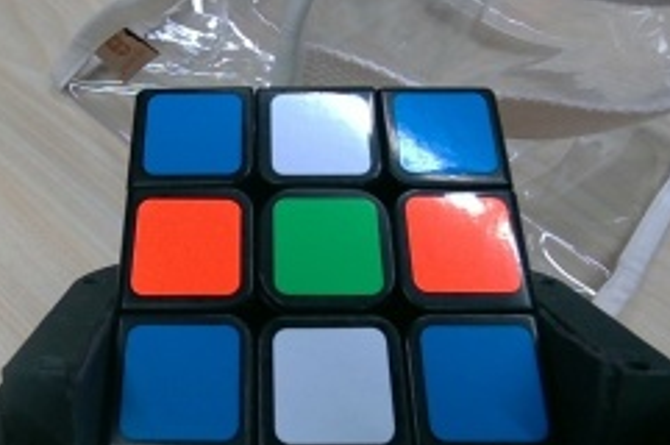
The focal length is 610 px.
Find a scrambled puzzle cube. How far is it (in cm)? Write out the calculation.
Pixel: (329, 362)
Edges: (123, 287), (526, 287)
Span in pixels = 526 - 123 = 403 px
True span ≈ 4.8 cm
Distance from the camera = focal length * true span / span in pixels = 610 * 4.8 / 403 = 7.3 cm
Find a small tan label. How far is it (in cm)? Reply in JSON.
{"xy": [123, 51], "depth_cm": 25.5}
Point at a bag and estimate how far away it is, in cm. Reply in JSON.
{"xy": [635, 34], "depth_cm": 33.1}
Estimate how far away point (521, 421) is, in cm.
6.6
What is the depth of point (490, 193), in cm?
7.5
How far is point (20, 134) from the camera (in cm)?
26.6
